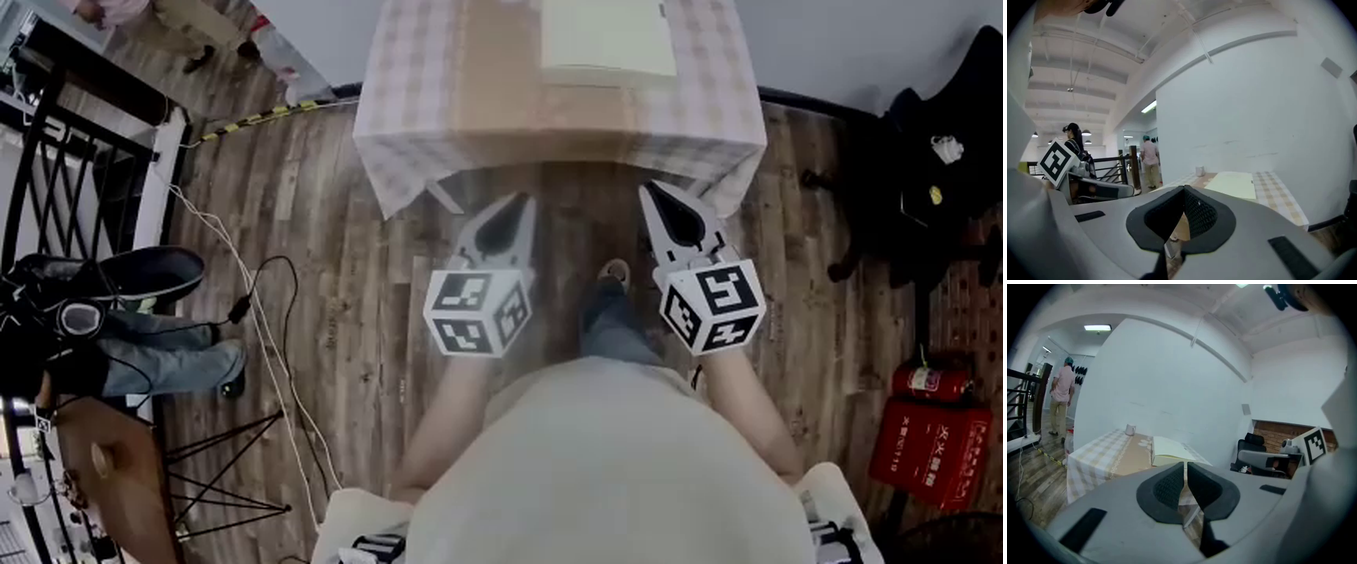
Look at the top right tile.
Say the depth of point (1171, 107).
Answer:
125.3 centimeters
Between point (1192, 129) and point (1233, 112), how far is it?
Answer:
46.6 centimeters
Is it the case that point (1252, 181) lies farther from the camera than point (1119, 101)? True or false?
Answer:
false
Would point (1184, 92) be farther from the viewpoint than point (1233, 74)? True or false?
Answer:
true
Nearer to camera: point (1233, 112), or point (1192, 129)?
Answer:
point (1233, 112)
